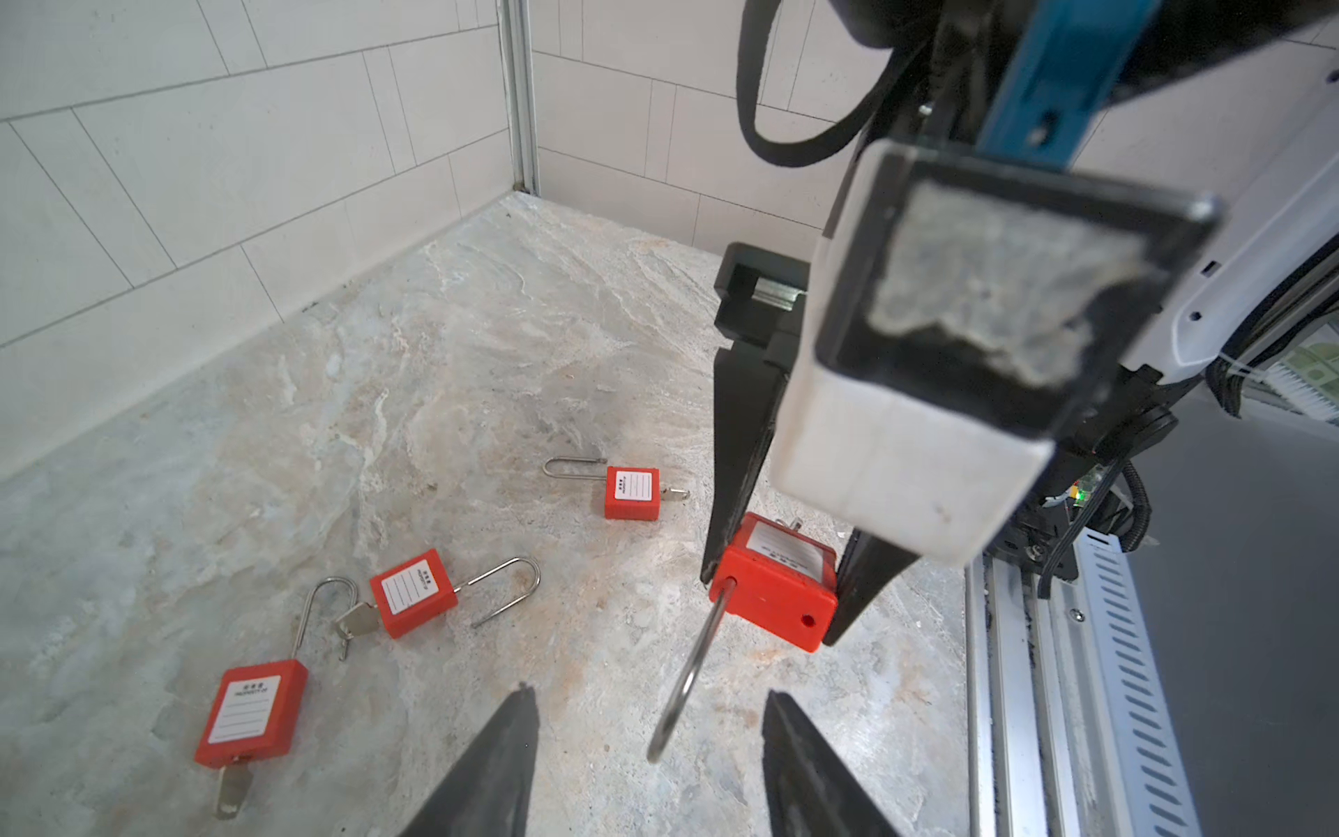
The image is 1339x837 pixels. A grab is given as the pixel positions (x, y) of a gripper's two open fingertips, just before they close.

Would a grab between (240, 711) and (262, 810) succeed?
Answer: No

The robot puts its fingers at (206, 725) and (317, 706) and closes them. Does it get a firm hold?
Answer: Yes

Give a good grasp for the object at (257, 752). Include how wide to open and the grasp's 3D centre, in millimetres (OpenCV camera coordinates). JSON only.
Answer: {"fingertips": [[260, 791], [263, 651]], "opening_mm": 78, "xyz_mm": [-230, 152, 280]}

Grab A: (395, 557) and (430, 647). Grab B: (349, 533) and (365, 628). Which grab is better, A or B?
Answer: A

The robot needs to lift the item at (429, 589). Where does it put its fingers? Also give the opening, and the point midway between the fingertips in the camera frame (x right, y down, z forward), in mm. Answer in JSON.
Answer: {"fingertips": [[394, 551], [438, 649]], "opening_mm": 84, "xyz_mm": [-164, 101, 333]}

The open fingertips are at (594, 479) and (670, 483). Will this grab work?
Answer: Yes

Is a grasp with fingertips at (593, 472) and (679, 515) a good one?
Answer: Yes

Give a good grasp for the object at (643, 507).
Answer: [[595, 494], [668, 499]]

